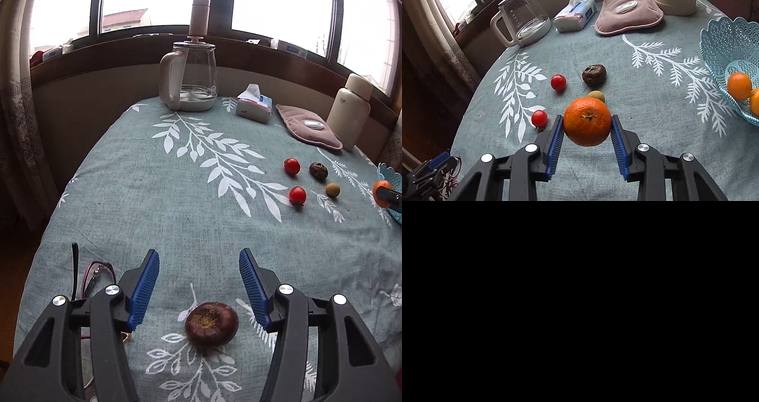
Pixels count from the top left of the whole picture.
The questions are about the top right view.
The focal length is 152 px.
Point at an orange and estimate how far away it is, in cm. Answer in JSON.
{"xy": [587, 120], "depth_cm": 10.4}
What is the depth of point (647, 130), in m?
0.170
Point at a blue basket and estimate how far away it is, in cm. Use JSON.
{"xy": [710, 58], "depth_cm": 16.8}
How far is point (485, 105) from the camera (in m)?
0.344
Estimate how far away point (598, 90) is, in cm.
24.5
